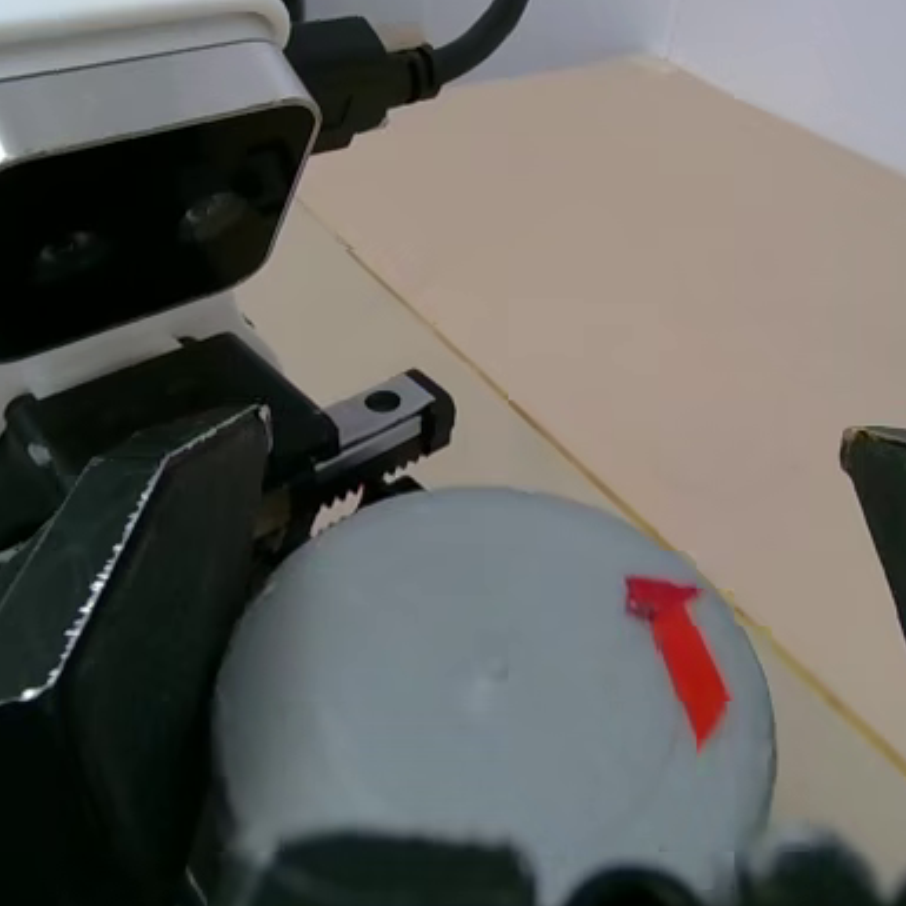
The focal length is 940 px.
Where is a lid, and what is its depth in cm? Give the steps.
Location: (495, 704)
Edges: (231, 649), (770, 740)
Apparent span = √((770 - 231)² + (740 - 649)²) = 547 px
Real span ≈ 4.6 cm
Distance from the camera = focal length · real span / apparent span = 940 · 4.6 / 547 = 7.9 cm
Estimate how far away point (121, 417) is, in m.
0.134
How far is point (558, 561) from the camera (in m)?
0.089
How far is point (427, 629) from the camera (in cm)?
8.2
